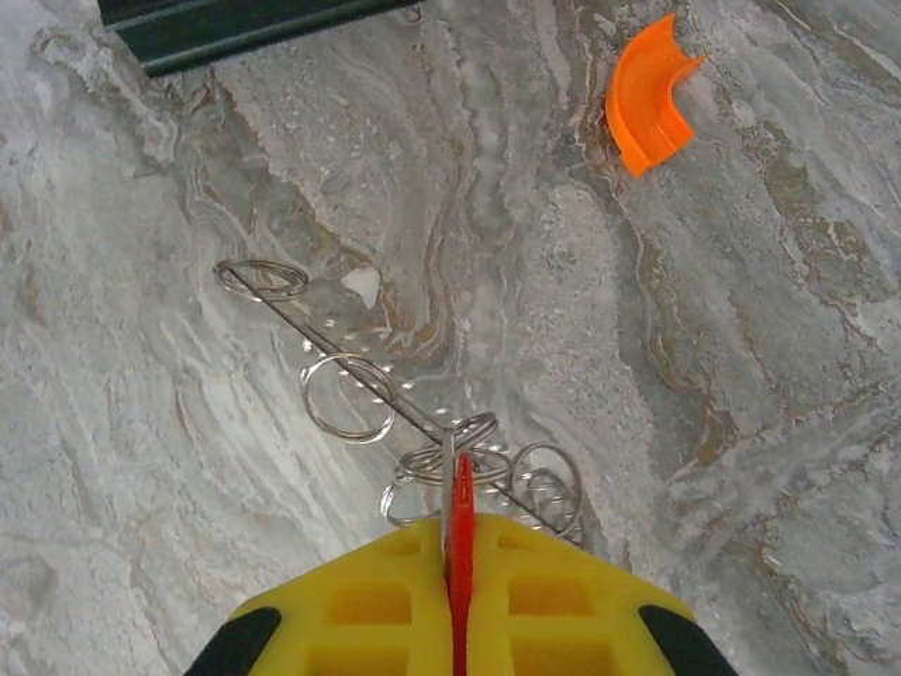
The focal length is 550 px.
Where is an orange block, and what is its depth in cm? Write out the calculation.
Location: (648, 92)
Opposite edges: (608, 127), (705, 59)
Span in pixels = √((705 - 608)² + (127 - 59)²) = 118 px
Real span ≈ 6.6 cm
Distance = focal length × real span / span in pixels = 550 × 6.6 / 118 = 30.8 cm
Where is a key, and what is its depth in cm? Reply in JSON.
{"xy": [462, 493], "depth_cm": 7.1}
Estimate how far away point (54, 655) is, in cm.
25.8
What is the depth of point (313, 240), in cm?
28.9
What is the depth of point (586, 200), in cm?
29.8
